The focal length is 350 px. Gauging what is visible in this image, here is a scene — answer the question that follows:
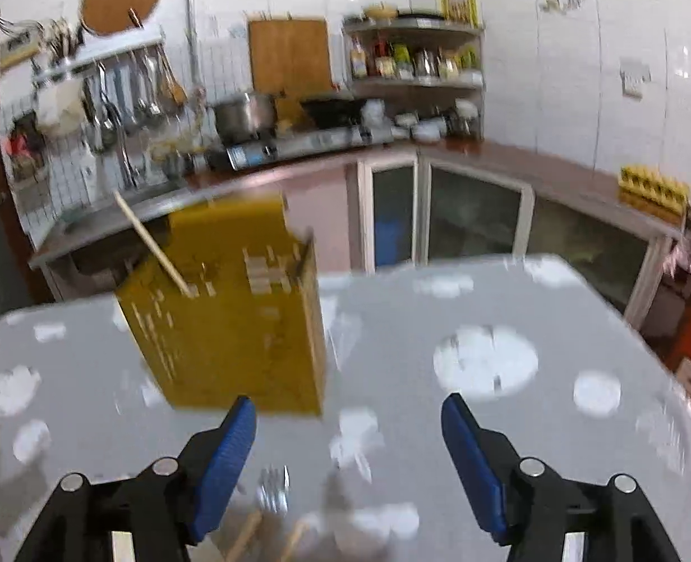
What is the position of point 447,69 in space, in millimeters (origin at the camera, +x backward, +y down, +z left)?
(-1500, -1109, -521)

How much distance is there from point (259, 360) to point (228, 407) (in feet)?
0.24

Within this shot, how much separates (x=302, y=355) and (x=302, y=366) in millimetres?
12

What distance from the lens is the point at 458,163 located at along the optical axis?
129.2cm

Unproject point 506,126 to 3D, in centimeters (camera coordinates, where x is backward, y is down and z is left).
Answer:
(-158.3, -84.7, -85.5)

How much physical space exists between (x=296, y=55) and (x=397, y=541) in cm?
186.5

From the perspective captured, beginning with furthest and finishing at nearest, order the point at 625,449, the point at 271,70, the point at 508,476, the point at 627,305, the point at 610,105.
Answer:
the point at 271,70, the point at 610,105, the point at 627,305, the point at 625,449, the point at 508,476

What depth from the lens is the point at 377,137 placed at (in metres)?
1.36

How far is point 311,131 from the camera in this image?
4.286 ft

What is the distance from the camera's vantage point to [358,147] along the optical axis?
1.34 metres

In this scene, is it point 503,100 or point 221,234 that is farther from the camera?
point 503,100

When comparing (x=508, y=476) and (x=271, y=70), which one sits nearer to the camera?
(x=508, y=476)

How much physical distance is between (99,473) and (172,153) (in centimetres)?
140.6

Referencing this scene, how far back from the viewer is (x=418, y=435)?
0.26m

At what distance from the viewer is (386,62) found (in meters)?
1.57

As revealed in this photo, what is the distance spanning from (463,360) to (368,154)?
3.724ft

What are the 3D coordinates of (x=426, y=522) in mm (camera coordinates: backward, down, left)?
(-193, 167, -57)

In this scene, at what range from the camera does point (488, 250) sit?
136.6 centimetres

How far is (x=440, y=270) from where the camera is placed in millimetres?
471

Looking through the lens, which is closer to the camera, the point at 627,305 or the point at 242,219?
the point at 242,219

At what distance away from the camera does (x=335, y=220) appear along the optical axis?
1418mm

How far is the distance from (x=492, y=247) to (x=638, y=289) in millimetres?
638

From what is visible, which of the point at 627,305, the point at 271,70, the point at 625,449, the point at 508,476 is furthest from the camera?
the point at 271,70
